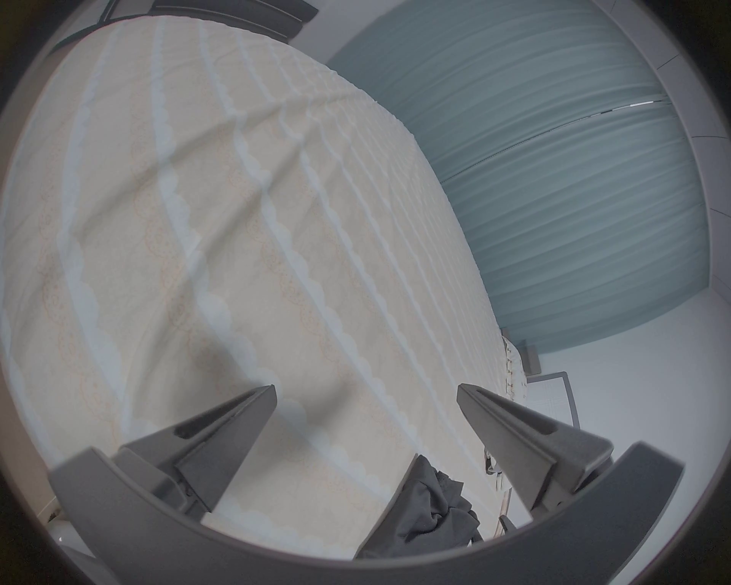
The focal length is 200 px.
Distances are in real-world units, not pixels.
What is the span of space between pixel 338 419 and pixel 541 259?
1.710 m

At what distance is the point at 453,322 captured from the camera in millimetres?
424

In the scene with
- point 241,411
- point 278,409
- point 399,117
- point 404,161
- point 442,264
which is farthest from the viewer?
point 399,117

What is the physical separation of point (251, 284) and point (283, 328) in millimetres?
39

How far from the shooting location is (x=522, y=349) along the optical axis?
145.4 cm

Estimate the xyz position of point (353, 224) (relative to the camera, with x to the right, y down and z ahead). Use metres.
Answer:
(-0.014, -0.084, 0.237)

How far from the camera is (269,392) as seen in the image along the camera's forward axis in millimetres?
88

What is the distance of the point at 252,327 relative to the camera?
120 millimetres

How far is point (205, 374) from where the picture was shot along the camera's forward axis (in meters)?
0.090

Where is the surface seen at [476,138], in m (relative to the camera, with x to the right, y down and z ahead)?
(0.785, -1.071, 1.043)

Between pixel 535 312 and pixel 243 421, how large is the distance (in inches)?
76.39

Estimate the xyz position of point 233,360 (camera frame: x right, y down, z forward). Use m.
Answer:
(-0.080, 0.042, 0.105)

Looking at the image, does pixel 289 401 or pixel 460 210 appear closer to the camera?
pixel 289 401

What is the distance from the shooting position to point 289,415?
0.119 metres

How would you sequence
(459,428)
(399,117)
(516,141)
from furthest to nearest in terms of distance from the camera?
(399,117), (516,141), (459,428)

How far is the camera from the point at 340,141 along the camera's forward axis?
0.279m

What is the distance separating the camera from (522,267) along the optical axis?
49.27 inches

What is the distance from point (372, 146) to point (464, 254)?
2.126 ft

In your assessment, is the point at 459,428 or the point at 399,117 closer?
the point at 459,428

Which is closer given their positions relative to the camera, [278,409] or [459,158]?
[278,409]

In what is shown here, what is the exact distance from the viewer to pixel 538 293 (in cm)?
125.2

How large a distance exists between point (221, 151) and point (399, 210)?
1.025 ft

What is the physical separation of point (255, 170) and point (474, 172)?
1.536 metres
